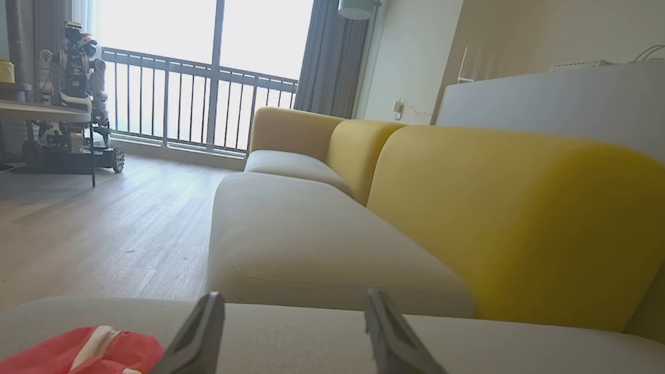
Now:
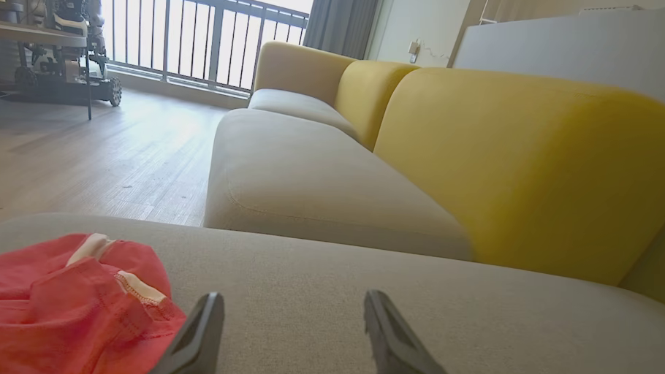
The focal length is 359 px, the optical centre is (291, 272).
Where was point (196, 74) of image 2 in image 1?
[195, 138]
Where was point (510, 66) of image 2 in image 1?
[491, 120]
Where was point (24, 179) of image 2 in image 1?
[29, 249]
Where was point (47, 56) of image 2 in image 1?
[54, 129]
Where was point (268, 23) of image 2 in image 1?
[260, 90]
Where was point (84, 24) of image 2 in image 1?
[88, 100]
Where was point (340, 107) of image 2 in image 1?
[333, 164]
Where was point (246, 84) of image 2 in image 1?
[242, 145]
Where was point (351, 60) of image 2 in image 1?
[340, 120]
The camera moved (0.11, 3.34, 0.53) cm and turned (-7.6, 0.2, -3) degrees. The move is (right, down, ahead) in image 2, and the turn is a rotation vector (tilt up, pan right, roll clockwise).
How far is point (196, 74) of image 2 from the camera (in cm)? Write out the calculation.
In image 1: (195, 138)
Lens distortion: small
Corrected for the turn = (195, 138) rotated by (7.6, -0.2, 3) degrees = (196, 75)
Shift in y = 75 - 74 = 1 px, too small to triangulate
Depth ~ 364.3 cm
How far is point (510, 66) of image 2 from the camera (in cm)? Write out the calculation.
In image 1: (491, 120)
Lens distortion: too large to triangulate
Depth ~ 130.5 cm
